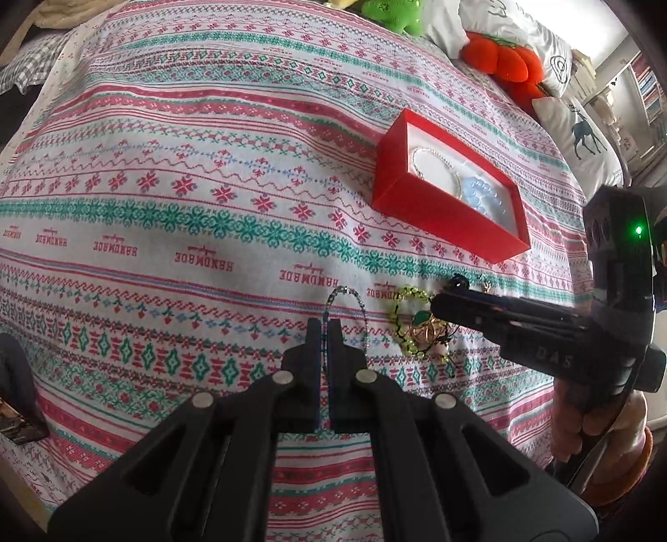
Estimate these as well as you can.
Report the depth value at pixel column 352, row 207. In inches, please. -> 8.2 inches
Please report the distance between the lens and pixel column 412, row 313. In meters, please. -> 0.202 meters
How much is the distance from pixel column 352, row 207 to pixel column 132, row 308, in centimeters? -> 18.3 centimeters
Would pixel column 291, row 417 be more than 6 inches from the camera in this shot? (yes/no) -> No
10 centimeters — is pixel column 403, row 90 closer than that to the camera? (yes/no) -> No
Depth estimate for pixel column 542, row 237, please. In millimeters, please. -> 327 millimeters
